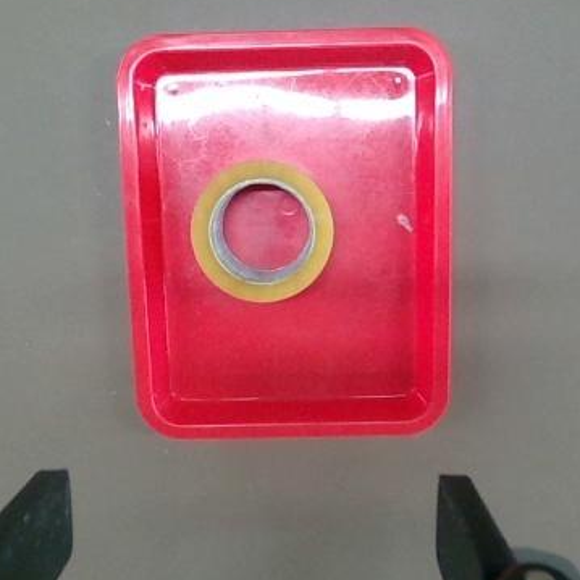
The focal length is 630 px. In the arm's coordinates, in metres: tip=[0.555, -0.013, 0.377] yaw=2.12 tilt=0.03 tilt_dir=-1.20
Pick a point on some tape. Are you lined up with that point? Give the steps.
Tape: pixel (262, 290)
Spot straight below the gripper: (294, 292)
Gap right in the image ≈ -0.025 m
Gap up in the image ≈ 0.001 m
Image right, in the arm's axes = (cos(yaw), sin(yaw)) = (cos(2.12), sin(2.12)) = (-0.522, 0.853)
Image up, in the arm's axes = (-sin(yaw), cos(yaw)) = (-0.853, -0.522)
Move = gap right × image right + gap up × image up = -0.025 × (-0.522, 0.853) + 0.001 × (-0.853, -0.522) = (0.012, -0.022) m
New position = tip + move = (0.555, -0.013) + (0.012, -0.022) = (0.567, -0.035) m
Distance to move = √(0.012² + (-0.022)²) = 0.025 m
Lined up (within 0.02 m)? 0.025 ≥ 0.02, so no
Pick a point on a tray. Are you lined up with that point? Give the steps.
Tray: pixel (411, 341)
Spot straight below the gripper: (294, 292)
Gap right in the image ≈ 0.100 m
Gap up in the image ≈ -0.053 m
Image right, in the arm's axes = (cos(yaw), sin(yaw)) = (cos(2.12), sin(2.12)) = (-0.522, 0.853)
Image up, in the arm's axes = (-sin(yaw), cos(yaw)) = (-0.853, -0.522)
Move = gap right × image right + gap up × image up = 0.100 × (-0.522, 0.853) + (-0.053) × (-0.853, -0.522) = (-0.007, 0.113) m
New position = tip + move = (0.555, -0.013) + (-0.007, 0.113) = (0.548, 0.100) m
Distance to move = √((-0.007)² + 0.113²) = 0.113 m
Lined up (within 0.02 m)? 0.113 ≥ 0.02, so no
